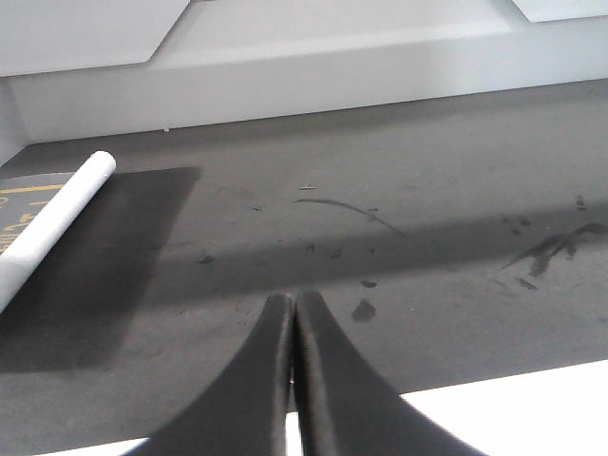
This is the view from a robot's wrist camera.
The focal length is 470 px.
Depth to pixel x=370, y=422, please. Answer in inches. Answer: 2.6 in
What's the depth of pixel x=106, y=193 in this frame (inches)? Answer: 25.4 in
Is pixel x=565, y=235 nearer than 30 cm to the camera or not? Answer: no
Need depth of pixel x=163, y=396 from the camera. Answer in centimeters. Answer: 31.1 cm
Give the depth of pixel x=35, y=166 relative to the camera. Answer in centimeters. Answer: 78.4 cm
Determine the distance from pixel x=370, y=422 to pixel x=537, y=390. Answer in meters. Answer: 0.248 m
